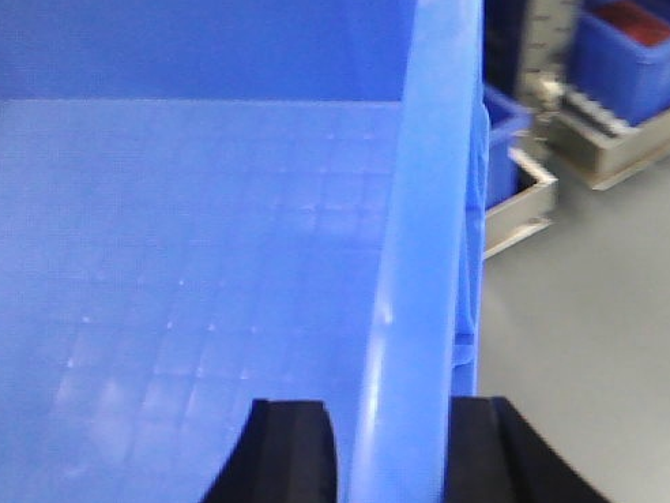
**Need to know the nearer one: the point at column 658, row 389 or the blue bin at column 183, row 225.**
The blue bin at column 183, row 225.

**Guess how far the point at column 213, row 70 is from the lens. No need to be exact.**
335 mm.

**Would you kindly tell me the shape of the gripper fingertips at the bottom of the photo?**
Blocky, with sloping outer edges

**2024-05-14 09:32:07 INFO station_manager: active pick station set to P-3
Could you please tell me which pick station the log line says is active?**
The active pick station is P-3.

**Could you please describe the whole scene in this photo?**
The view looks down into a large, empty-looking blue container, with its raised rim running up the middle of the picture. Two dark gripper fingers reach in from the bottom edge, one on each side of the rim. In the blurry background there is a grey floor, along with pale frame-like parts and more blue containers at the upper right.

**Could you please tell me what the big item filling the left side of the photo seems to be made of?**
It seems to be made of smooth plastic.

